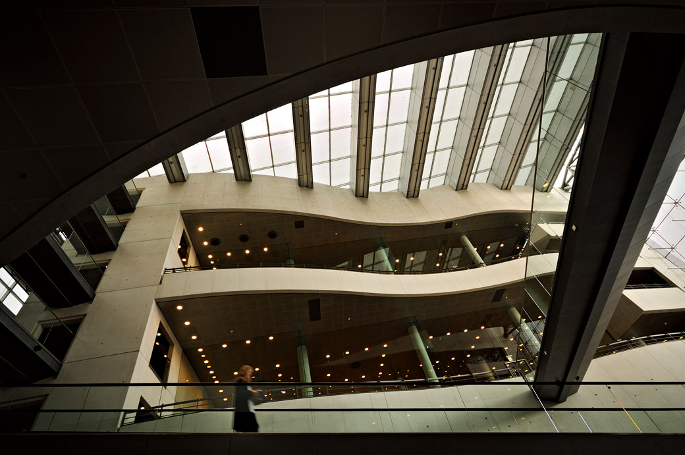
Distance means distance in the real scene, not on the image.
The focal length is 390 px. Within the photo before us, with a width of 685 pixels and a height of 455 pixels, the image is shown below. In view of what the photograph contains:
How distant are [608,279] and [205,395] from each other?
9.55m

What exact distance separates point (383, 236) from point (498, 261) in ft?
22.0

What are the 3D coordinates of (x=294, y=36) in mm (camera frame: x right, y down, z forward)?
(-573, -2292, 4637)

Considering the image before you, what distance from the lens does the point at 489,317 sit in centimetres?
2112

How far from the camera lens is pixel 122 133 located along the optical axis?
15.3 feet

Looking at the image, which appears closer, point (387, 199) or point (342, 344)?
point (342, 344)

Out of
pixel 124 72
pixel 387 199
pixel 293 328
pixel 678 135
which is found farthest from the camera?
pixel 387 199

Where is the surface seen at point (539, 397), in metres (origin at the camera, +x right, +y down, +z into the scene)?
(5.78, 4.99, 11.35)

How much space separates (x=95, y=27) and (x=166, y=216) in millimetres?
15556

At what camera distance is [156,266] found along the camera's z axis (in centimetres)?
1630

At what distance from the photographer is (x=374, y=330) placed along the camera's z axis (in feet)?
66.3

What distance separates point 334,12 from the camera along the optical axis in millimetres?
4543

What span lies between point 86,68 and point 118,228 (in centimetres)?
1515

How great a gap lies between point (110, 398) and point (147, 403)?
2.29 ft

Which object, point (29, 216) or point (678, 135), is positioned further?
point (678, 135)

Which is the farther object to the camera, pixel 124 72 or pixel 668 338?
pixel 668 338

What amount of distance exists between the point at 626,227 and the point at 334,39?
7.56 meters

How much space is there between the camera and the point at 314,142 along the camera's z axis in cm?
2011

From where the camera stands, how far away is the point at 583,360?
11.4 m

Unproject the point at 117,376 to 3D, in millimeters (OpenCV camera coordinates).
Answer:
(-7395, 4916, 12703)

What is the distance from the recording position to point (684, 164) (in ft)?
78.0

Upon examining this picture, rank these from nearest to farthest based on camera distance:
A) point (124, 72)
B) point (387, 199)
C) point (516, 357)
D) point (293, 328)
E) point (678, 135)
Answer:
point (124, 72)
point (678, 135)
point (516, 357)
point (293, 328)
point (387, 199)

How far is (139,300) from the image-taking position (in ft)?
49.1
